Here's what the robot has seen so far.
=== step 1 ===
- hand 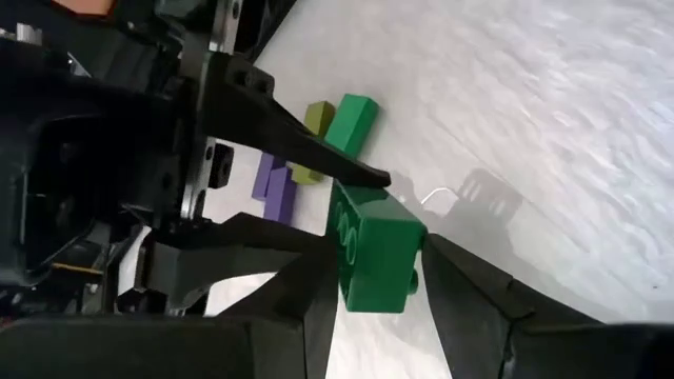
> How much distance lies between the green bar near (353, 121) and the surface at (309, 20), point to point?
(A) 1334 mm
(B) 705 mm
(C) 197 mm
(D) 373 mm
C
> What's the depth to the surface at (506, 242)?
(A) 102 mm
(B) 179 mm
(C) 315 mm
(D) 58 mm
B
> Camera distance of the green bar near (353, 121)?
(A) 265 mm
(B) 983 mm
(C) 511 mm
A
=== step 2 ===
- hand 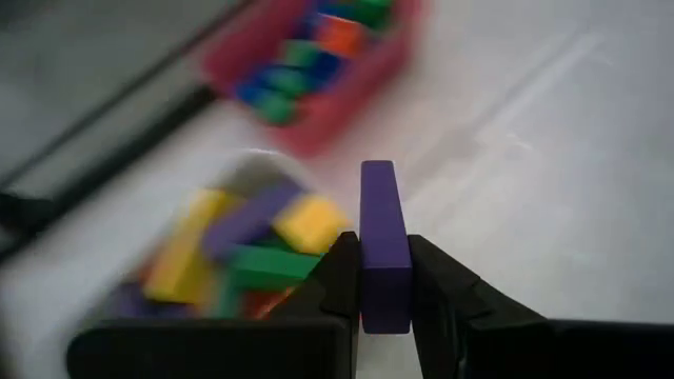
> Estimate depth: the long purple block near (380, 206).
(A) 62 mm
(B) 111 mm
B
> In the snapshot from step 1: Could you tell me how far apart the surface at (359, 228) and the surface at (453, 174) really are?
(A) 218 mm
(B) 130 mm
B
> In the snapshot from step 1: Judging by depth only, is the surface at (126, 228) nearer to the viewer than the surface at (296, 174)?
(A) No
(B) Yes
B
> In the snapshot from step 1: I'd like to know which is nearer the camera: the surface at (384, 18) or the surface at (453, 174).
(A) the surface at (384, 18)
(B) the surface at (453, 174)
B
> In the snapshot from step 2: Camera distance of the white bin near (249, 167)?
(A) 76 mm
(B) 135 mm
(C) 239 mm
C
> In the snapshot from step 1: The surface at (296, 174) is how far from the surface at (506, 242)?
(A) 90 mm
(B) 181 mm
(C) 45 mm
B
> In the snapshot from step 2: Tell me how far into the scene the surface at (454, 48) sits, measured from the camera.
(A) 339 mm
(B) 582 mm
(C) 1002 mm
A
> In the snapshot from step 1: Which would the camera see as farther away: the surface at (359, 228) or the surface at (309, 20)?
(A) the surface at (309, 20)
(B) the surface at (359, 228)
A
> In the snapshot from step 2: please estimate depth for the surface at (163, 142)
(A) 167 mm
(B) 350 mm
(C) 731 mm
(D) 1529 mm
B
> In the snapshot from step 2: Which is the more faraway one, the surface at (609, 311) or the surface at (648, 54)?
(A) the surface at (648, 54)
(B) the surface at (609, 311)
A
